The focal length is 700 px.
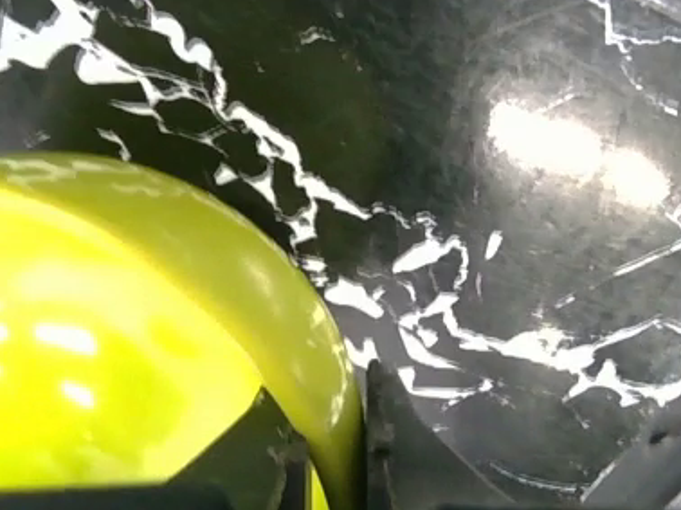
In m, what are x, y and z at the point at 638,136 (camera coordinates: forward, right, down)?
(0.143, 0.061, -0.024)

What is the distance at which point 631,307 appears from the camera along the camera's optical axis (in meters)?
0.165

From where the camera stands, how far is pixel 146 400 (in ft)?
0.541

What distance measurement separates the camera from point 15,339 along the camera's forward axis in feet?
0.515

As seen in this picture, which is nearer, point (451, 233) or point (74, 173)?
point (74, 173)

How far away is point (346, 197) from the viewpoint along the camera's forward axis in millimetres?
157

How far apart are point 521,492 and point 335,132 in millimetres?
93

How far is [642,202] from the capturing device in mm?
151

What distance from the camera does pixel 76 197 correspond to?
9.9 cm

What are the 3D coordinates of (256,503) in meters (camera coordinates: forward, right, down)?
(0.070, -0.008, 0.025)

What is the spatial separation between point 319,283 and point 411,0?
68mm

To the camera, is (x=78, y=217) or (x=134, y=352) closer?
(x=78, y=217)

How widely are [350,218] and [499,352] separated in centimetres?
5.3

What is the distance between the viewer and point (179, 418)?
6.50 inches

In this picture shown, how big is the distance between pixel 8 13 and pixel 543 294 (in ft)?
0.428

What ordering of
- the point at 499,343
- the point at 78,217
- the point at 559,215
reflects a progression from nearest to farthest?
the point at 78,217
the point at 559,215
the point at 499,343

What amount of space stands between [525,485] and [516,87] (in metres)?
0.088

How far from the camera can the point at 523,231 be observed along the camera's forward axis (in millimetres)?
157

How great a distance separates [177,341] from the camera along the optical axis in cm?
15.5

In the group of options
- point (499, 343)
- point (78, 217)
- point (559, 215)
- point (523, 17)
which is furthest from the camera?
point (499, 343)

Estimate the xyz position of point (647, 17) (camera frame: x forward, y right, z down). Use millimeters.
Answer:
(131, 57, -44)

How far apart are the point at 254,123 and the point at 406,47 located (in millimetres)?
35

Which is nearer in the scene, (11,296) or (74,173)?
(74,173)
